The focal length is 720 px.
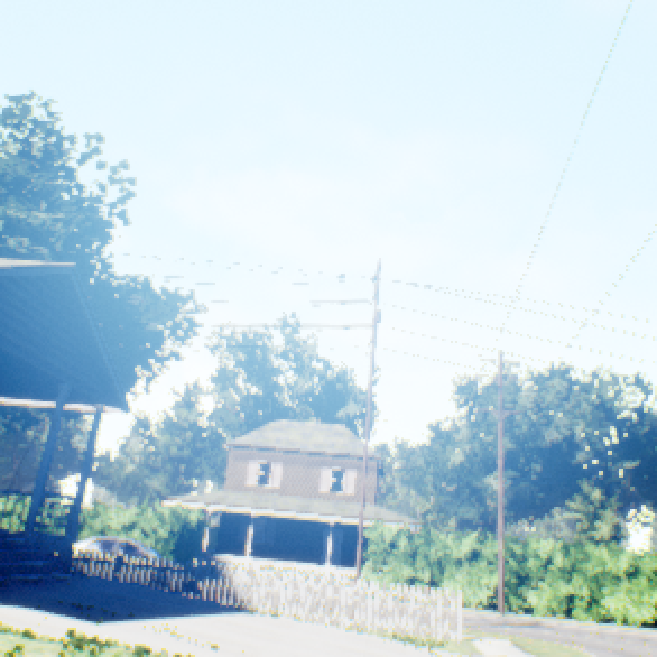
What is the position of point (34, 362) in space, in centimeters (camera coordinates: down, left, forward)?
(63, 657, 1628)

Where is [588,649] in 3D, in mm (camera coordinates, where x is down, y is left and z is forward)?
(9298, -7739, 23307)

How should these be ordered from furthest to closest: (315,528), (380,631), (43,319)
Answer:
(315,528) > (380,631) > (43,319)

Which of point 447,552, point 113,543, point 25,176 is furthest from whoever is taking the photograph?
point 25,176

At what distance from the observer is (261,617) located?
17.5 m

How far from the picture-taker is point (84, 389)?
19.1m

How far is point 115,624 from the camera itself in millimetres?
12377

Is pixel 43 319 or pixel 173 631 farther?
pixel 43 319

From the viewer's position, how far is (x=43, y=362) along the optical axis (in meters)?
16.7

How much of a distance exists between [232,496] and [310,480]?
5.36 metres

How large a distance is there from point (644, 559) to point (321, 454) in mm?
21178

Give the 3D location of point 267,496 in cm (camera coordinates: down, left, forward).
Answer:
(1069, 409, 5004)

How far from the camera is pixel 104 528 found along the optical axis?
126 feet

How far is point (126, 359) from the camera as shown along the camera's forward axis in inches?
2680

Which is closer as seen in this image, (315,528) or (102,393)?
(102,393)

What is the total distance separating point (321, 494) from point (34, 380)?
3456cm

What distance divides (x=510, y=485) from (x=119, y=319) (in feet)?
150

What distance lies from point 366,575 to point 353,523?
1117 centimetres

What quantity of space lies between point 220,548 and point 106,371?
33385 mm

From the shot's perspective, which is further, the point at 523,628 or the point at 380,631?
the point at 523,628

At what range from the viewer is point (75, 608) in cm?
1314

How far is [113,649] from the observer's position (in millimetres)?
8324

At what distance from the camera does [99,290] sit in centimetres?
6543
